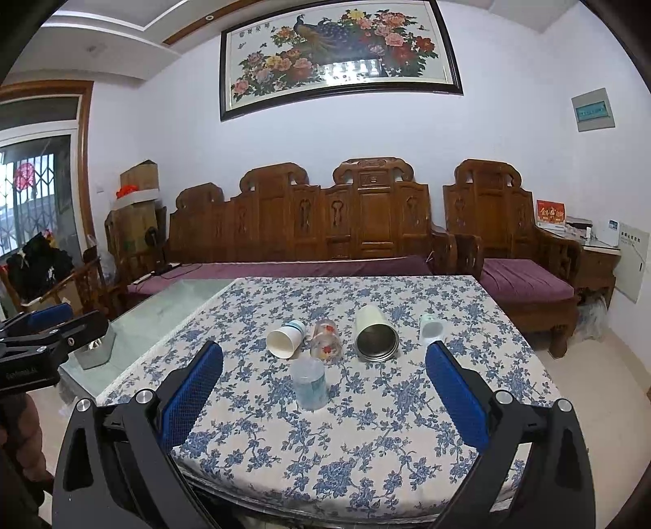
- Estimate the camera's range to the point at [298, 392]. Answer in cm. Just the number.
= 37.9
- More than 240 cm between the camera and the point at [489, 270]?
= No.
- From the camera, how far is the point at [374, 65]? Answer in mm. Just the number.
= 1263
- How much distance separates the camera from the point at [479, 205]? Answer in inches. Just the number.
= 53.6
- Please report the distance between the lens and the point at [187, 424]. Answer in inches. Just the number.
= 2.8
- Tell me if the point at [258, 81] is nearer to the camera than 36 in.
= No.
